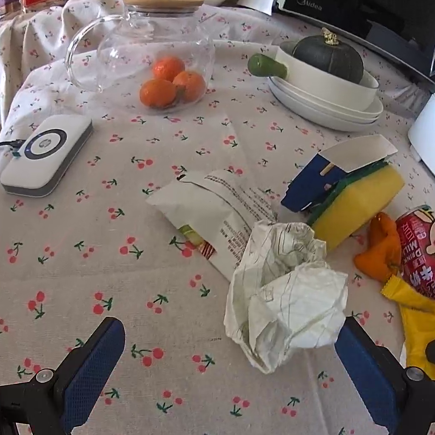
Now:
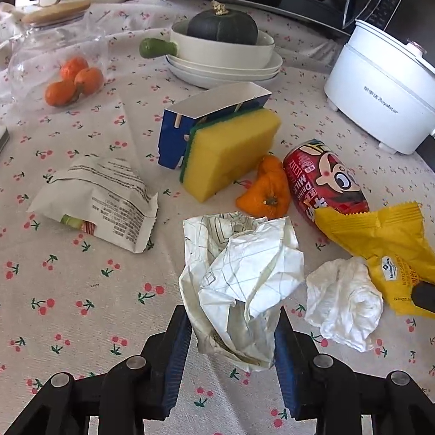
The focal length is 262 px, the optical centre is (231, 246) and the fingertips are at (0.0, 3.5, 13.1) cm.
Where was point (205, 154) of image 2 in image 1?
[351, 211]
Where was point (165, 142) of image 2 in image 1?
[298, 184]
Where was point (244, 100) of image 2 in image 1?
[381, 157]
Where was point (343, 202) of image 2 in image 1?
out of view
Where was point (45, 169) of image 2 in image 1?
[145, 182]
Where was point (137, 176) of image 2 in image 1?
[275, 217]
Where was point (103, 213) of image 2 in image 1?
[230, 243]
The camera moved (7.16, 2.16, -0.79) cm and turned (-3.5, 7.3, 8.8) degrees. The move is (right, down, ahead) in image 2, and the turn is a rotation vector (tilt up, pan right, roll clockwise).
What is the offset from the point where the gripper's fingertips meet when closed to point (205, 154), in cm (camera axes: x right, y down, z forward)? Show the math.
Match in image 1: (351, 211)
Lens distortion: too large to triangulate
Estimated depth: about 17.5 cm
Right of the camera: about -1.8 cm
Down from the camera: about -6.4 cm
Offset = (right, down, depth) - fingertips = (-1.8, -6.4, 17.5) - (0.0, 3.5, 13.1) = (-1.8, -9.9, 4.4) cm
Between the fingers? no
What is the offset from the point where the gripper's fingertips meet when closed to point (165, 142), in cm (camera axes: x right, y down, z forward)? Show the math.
Match in image 1: (298, 184)
Lens distortion: too large to triangulate
Estimated depth: about 19.2 cm
Right of the camera: about -5.3 cm
Down from the camera: about -8.3 cm
Offset = (right, down, depth) - fingertips = (-5.3, -8.3, 19.2) - (0.0, 3.5, 13.1) = (-5.3, -11.8, 6.1) cm
Between the fingers? no
